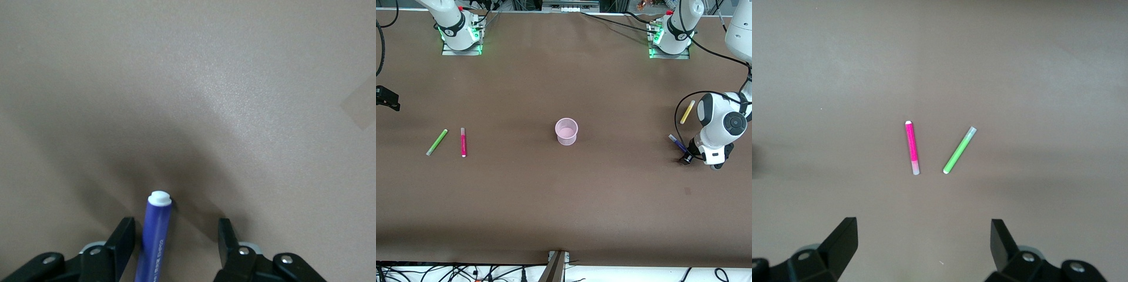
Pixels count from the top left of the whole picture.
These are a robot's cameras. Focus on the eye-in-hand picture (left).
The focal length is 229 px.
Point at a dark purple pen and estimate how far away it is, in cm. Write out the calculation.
Location: (154, 241)
Edges: (142, 235), (165, 239)
Apparent span = √((165 - 142)² + (239 - 235)²) = 23 px
True span ≈ 1.5 cm
Distance = focal length · true span / apparent span = 229 · 1.5 / 23 = 14.9 cm
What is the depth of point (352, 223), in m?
0.148
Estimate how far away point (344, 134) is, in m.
0.142
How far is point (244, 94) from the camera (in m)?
0.141
